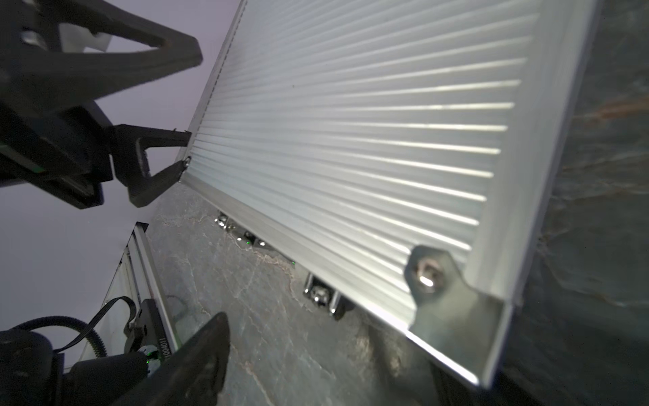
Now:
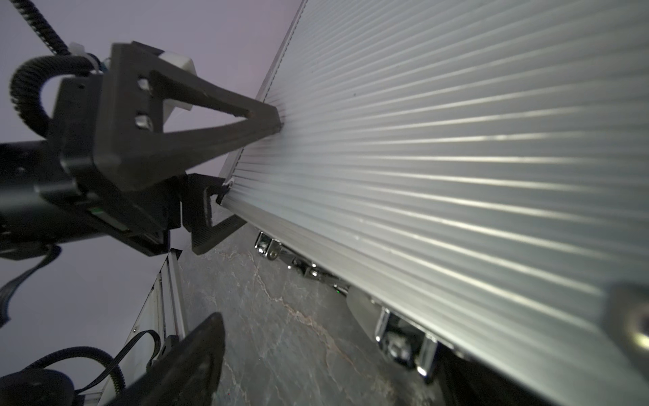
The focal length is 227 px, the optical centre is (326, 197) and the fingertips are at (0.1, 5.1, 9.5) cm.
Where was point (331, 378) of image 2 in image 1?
[294, 299]
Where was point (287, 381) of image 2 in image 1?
[259, 310]
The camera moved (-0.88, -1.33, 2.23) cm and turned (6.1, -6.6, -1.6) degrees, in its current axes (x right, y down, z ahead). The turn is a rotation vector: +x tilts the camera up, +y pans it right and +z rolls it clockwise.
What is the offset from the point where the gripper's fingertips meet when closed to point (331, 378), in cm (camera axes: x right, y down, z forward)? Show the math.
In image 1: (294, 299)
Lens distortion: small
Without the rotation = (294, 299) rotated by (-6.1, 6.6, 1.6) degrees = (316, 328)
Shift in y = 328 - 378 = -50 px
Pixels from centre = 328 - 197 = 131 px
Depth = (focal length * move down - pixels from centre * move ahead) / shift = (227 * (-1.33) - 131 * 2.23) / (-50) = (-301.91 - 292.13) / (-50) = -594.04 / (-50) = 11.9 cm
Right of the camera: about 0.3 cm
Down from the camera: about 8.9 cm
From the fingertips = (right, down, depth) - fingertips = (0.3, 8.9, 11.9) - (0.1, 5.1, 9.5) = (0.2, 3.8, 2.4) cm
Between the fingers? no
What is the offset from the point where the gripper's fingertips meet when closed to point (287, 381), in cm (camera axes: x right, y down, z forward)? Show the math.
In image 1: (259, 310)
Lens distortion: small
Without the rotation = (259, 310) rotated by (-6.1, 6.6, 1.6) degrees = (280, 336)
Shift in y = 336 - 381 = -45 px
Pixels from centre = 336 - 197 = 139 px
Depth = (focal length * move down - pixels from centre * move ahead) / shift = (227 * (-1.33) - 139 * 2.23) / (-45) = (-301.91 - 309.97) / (-45) = -611.88 / (-45) = 13.6 cm
Right of the camera: about -2.3 cm
Down from the camera: about 10.3 cm
From the fingertips = (right, down, depth) - fingertips = (-2.3, 10.3, 13.6) - (0.1, 5.1, 9.5) = (-2.4, 5.2, 4.1) cm
Between the fingers? no
